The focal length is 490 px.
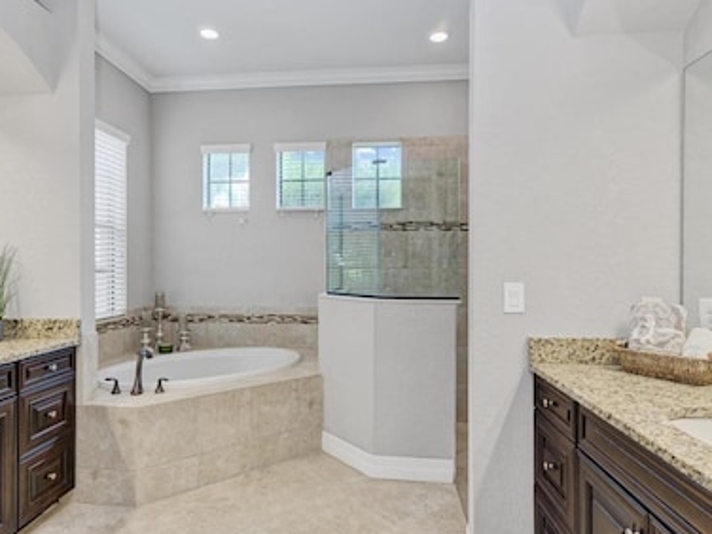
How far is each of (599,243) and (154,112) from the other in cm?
395

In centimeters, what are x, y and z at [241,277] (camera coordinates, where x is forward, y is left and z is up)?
(445, 105, -9)

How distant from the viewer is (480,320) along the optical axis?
6.94ft

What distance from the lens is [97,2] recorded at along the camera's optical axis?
310 cm

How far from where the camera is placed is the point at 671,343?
1854 millimetres

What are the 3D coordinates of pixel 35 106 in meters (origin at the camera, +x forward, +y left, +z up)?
(2.65, 1.78, 0.88)

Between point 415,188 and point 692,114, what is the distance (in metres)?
1.97

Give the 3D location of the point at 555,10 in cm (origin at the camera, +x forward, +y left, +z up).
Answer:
(207, -82, 106)

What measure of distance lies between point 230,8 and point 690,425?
326cm

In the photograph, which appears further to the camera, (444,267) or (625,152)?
(444,267)

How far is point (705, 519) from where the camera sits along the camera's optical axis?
1046 millimetres

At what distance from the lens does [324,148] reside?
434 centimetres

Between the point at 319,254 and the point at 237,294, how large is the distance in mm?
829

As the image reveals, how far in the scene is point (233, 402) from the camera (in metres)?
3.03

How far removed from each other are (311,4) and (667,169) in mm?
2292

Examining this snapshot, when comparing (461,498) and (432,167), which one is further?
(432,167)

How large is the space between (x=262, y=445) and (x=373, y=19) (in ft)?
9.63

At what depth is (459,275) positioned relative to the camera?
3590 millimetres

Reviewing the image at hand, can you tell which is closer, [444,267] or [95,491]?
[95,491]

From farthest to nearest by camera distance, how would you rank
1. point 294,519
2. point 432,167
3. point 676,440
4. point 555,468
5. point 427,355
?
point 432,167
point 427,355
point 294,519
point 555,468
point 676,440

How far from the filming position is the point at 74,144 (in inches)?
104

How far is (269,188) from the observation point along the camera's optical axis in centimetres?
441

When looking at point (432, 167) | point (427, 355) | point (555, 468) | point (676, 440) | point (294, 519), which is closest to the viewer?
point (676, 440)
